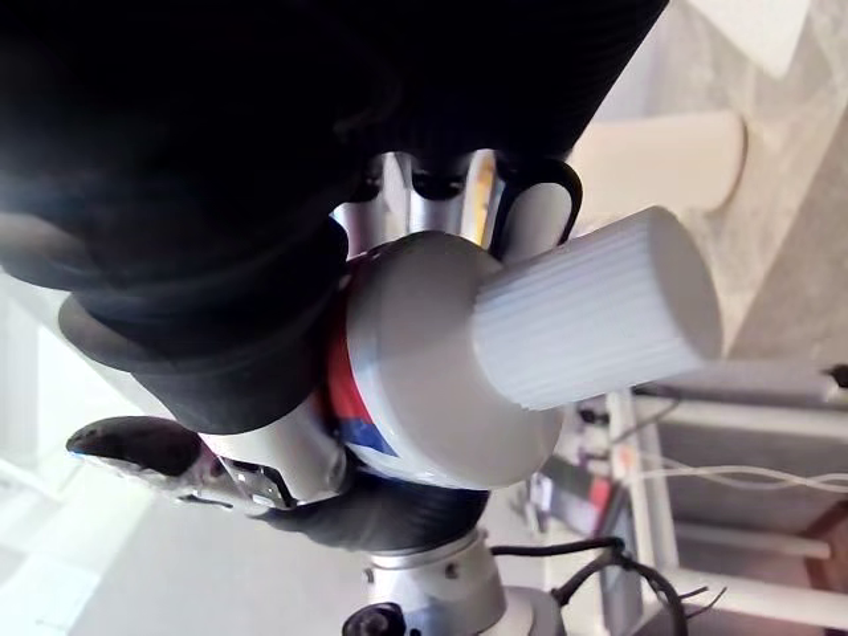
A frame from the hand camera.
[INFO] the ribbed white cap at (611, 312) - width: 3 cm
